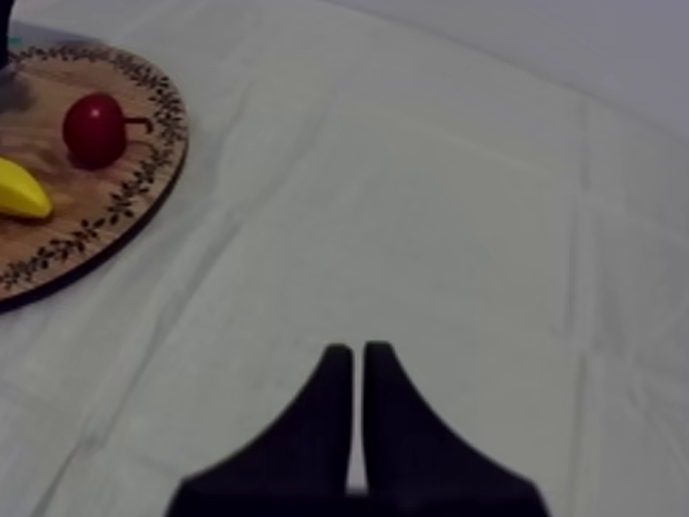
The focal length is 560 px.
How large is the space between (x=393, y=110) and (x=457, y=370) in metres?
0.259

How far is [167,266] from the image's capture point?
1.093 feet

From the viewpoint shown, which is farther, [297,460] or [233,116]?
[233,116]

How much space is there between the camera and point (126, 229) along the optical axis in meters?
0.335

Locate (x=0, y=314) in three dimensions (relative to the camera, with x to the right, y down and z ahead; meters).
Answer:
(-0.206, 0.033, 0.285)

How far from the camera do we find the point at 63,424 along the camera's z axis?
9.88 inches

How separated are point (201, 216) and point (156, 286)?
0.065 meters

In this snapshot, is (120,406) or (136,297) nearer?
(120,406)

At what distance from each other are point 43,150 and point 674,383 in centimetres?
49.2

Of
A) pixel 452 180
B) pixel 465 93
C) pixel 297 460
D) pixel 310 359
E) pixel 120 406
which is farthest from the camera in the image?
pixel 465 93

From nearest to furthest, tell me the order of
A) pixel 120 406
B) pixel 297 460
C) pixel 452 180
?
pixel 297 460
pixel 120 406
pixel 452 180

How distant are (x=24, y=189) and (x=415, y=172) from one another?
28.8 centimetres

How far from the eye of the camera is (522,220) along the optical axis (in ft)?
1.358

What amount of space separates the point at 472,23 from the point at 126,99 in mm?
379

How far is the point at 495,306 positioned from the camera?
0.352 m

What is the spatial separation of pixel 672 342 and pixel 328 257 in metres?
0.259

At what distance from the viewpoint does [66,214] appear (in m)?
0.335

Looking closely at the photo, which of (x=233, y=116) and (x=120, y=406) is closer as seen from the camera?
(x=120, y=406)

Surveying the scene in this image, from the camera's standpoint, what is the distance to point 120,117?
363mm

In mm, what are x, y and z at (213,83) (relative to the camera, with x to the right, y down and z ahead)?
(-118, -156, 470)

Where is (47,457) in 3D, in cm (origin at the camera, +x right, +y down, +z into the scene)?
(-15.0, 9.9, 23.7)

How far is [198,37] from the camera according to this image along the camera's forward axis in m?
0.517

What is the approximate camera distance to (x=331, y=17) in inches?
22.86
